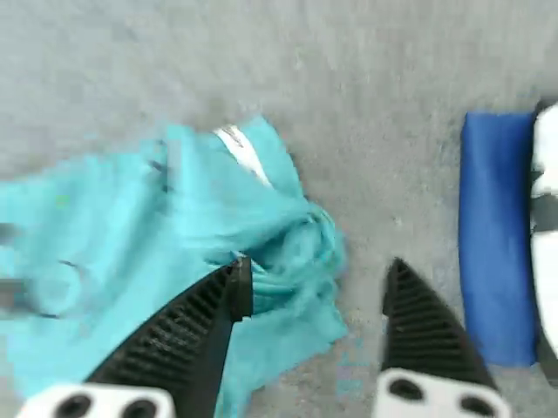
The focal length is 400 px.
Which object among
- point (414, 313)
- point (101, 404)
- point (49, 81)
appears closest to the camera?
point (101, 404)

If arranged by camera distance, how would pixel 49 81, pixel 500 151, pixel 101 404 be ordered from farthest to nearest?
pixel 500 151, pixel 49 81, pixel 101 404

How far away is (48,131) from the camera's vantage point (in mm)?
205

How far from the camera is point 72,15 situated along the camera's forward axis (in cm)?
20.4

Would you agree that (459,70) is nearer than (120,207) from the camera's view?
No

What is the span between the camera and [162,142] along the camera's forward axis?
21.7cm

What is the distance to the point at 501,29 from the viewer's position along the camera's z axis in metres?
0.254

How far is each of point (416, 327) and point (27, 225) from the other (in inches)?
7.65

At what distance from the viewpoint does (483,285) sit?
0.790 ft

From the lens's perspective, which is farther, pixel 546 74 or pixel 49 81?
pixel 546 74

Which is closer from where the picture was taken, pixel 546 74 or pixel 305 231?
pixel 305 231

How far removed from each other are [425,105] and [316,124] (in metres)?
0.071

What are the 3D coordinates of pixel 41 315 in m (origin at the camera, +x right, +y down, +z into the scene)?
(-0.120, 0.057, 0.209)

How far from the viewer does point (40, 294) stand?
0.208 meters

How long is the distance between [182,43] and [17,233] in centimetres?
13.2

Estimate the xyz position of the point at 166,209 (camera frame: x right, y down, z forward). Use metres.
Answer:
(-0.056, 0.002, 0.217)

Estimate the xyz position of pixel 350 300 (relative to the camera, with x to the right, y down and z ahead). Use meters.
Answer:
(0.049, 0.058, 0.243)

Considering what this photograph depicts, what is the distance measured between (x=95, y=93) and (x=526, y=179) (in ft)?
0.818

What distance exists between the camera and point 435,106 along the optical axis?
0.248m

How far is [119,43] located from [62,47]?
0.092 feet

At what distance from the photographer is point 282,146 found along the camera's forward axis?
0.229m

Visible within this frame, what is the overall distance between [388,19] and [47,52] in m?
0.190

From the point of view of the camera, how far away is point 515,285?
0.236 meters
